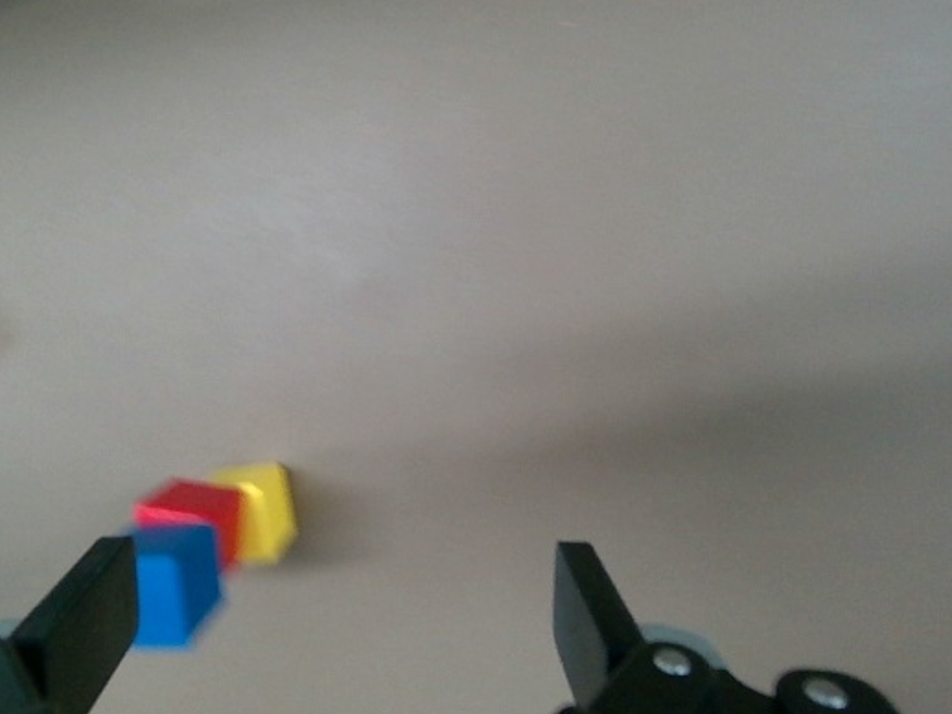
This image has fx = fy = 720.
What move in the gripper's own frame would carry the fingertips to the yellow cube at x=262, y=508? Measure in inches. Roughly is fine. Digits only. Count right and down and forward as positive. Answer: [-3, 4, 11]
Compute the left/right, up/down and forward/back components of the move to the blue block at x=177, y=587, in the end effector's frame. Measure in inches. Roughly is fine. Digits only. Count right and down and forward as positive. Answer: [-4, 4, 7]
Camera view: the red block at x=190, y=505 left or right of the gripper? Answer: left
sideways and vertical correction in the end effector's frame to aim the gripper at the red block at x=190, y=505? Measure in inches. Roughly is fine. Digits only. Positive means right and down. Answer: [-4, 4]
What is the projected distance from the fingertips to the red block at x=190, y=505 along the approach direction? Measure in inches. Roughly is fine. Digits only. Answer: 10
